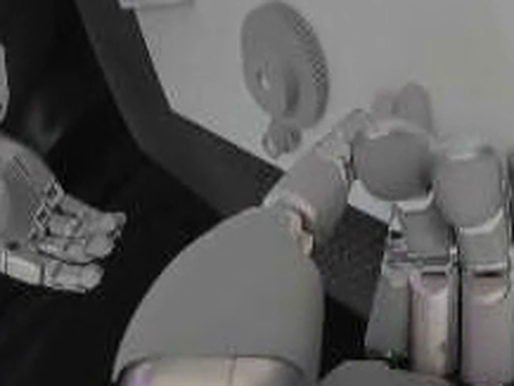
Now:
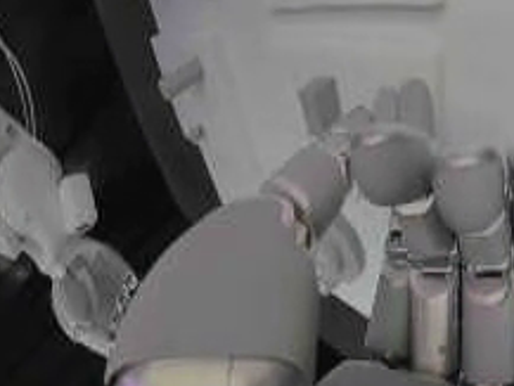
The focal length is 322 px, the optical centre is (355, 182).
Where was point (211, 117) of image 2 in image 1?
out of view
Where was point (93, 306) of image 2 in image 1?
[3, 209]
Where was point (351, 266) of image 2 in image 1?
[306, 88]
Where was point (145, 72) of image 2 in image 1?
out of view
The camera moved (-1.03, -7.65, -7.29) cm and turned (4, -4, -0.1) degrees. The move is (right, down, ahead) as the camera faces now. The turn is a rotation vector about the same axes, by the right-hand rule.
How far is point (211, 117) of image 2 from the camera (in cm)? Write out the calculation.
Same point in image 1: out of view, so can't triangulate
Estimated depth ≈ 27.0 cm
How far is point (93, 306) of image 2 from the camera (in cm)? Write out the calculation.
Same point in image 1: (3, 209)
Lens distortion: too large to triangulate
Estimated depth ≈ 27.1 cm
